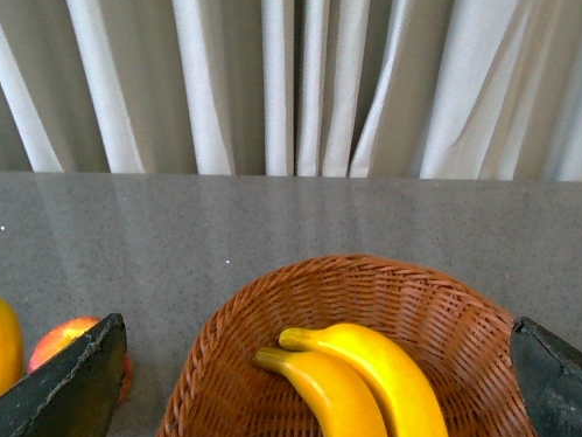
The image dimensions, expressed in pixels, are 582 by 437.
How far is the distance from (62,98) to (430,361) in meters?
0.589

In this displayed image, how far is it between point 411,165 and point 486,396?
0.393 metres

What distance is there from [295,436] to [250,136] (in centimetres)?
44.2

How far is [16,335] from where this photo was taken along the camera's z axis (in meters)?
0.297

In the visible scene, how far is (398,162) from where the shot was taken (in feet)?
2.163

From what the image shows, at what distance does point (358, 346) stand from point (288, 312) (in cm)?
7.1

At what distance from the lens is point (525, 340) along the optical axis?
0.314 ft

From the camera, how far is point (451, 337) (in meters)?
0.359

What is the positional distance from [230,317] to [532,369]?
0.264m

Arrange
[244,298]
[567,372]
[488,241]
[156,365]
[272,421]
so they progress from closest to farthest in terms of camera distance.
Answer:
[567,372]
[272,421]
[244,298]
[156,365]
[488,241]

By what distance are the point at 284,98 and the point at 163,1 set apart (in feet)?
0.618

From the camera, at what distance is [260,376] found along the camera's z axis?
346 millimetres

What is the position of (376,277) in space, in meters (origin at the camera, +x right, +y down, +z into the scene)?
(0.070, 0.049, 0.384)

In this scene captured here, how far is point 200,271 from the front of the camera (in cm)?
48.5

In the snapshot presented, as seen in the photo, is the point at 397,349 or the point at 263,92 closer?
the point at 397,349

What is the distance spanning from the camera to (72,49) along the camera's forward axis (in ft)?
1.998

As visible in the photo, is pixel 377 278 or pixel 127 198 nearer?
pixel 377 278

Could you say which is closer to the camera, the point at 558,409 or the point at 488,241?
the point at 558,409

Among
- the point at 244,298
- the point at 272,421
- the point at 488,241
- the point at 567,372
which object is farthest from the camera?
the point at 488,241

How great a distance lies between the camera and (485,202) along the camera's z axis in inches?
23.59

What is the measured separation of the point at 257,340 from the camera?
35.4 cm

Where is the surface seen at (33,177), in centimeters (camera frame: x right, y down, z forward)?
(-37.7, -6.1, 66.7)

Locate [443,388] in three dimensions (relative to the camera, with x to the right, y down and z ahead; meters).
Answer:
(0.114, 0.127, 0.347)
